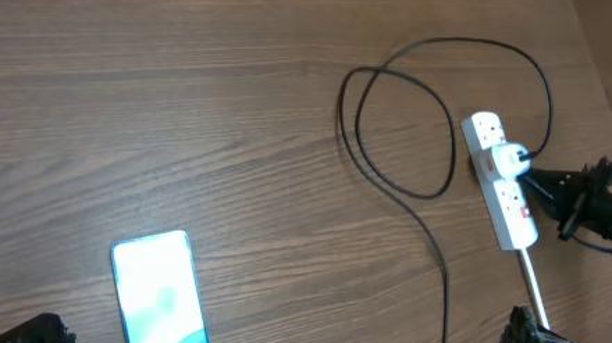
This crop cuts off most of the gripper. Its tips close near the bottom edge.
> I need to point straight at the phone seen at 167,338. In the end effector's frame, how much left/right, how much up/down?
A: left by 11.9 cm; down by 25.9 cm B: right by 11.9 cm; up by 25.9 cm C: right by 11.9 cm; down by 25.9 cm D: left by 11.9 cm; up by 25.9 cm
A: left by 11.9 cm; down by 25.9 cm
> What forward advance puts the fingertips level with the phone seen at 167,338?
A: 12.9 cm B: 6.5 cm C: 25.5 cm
C: 25.5 cm
